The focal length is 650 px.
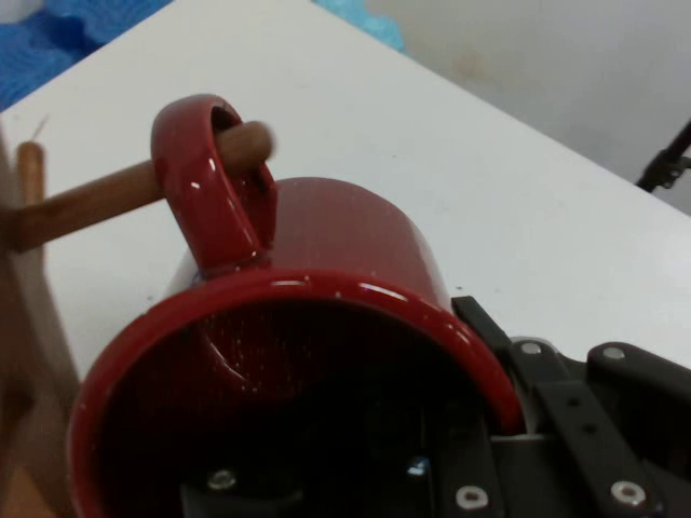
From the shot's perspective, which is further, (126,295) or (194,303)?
(126,295)

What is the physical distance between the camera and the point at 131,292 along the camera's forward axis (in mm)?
417

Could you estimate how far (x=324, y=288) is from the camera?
0.12m

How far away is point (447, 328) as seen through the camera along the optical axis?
0.12 metres

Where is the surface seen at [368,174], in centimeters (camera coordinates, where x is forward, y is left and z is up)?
(52.5, -1.8, 6.8)

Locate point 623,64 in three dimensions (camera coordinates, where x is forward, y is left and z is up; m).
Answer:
(1.026, -0.431, 0.303)

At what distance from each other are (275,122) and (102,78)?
142 millimetres

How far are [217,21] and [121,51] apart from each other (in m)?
0.10

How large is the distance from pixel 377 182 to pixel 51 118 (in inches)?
9.82

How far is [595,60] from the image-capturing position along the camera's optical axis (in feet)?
3.42

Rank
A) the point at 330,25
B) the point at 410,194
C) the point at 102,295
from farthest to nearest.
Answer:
the point at 330,25
the point at 410,194
the point at 102,295

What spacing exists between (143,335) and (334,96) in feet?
1.60

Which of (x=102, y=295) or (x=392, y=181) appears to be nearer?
(x=102, y=295)

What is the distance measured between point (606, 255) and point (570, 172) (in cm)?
9.4

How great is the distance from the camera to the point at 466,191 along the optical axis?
0.53m

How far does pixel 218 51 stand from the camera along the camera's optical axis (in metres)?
0.58

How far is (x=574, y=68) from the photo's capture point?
106.7 cm

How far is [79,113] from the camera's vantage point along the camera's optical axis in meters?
0.50

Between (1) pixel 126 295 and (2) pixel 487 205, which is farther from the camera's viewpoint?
(2) pixel 487 205

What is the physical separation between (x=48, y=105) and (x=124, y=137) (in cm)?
6.4

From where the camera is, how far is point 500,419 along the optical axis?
12.6cm

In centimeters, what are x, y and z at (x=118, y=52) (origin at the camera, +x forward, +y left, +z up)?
(55.3, 19.1, 17.3)

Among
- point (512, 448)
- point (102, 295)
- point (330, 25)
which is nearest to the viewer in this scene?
point (512, 448)
